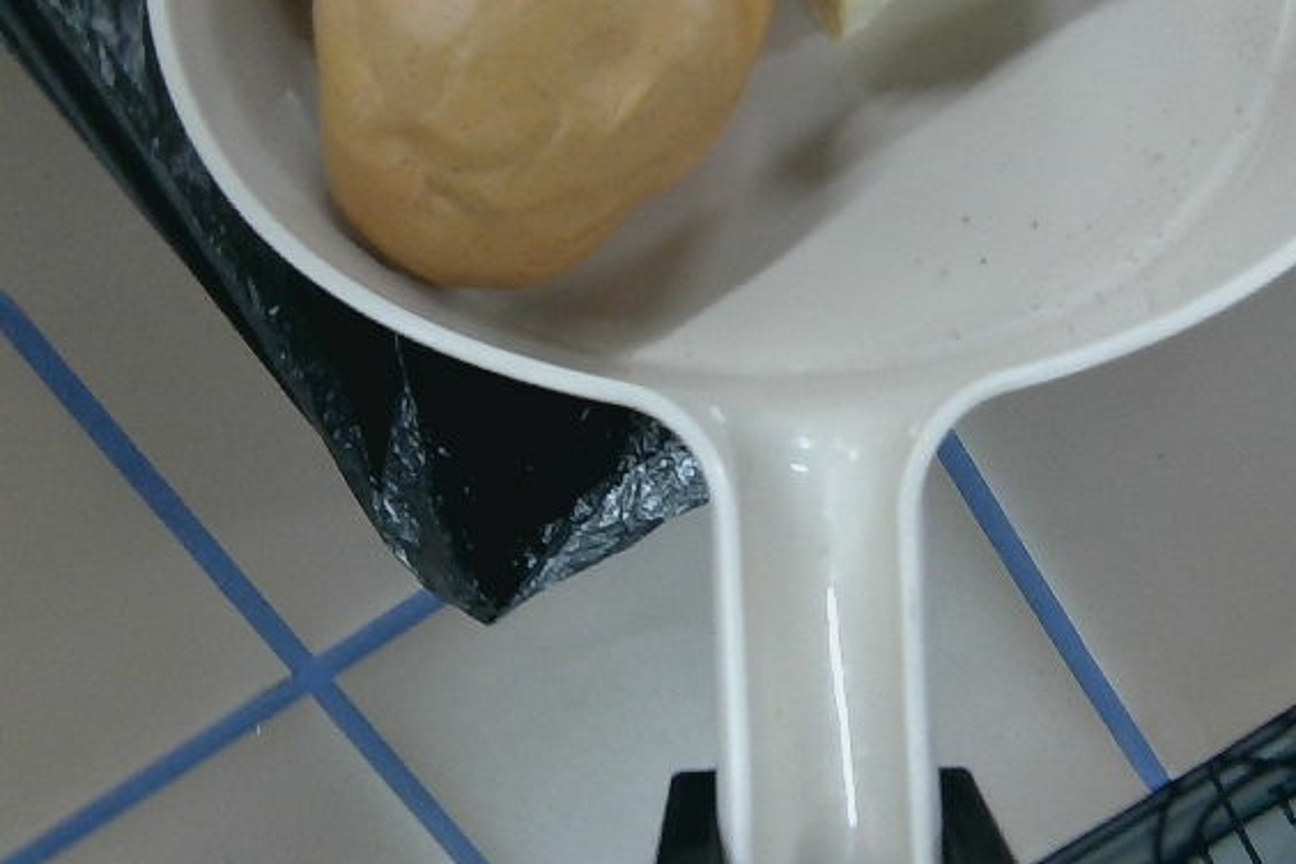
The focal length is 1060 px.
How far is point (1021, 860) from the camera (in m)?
0.466
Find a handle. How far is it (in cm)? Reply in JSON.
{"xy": [830, 807], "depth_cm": 13.8}
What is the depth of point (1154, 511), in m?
0.415
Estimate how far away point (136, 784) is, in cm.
41.2
